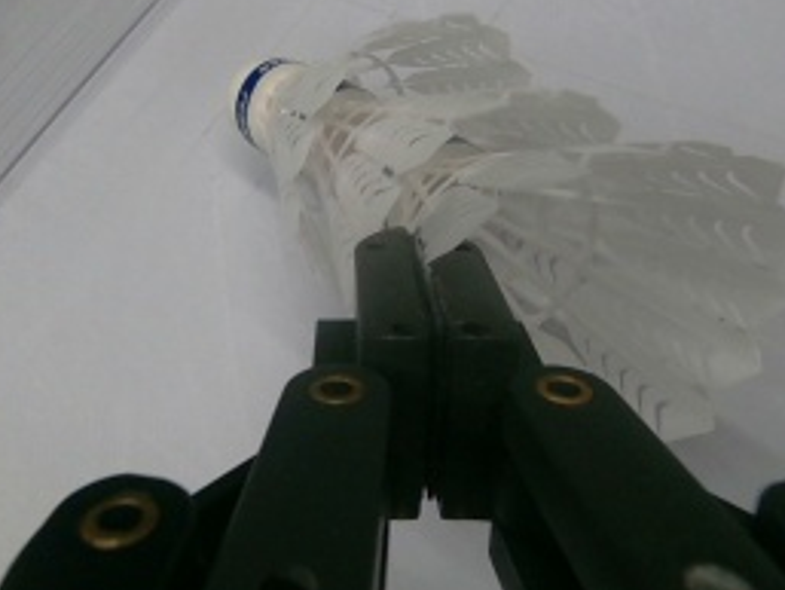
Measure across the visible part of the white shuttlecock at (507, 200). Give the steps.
True size ≈ 12.9 cm
Edge pixels: (240, 79), (766, 317)
Size in pixels = √((766 − 240)² + (317 − 79)²) = 577 px
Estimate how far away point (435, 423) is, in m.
0.084
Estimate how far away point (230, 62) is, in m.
0.214
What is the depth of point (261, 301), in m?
0.172
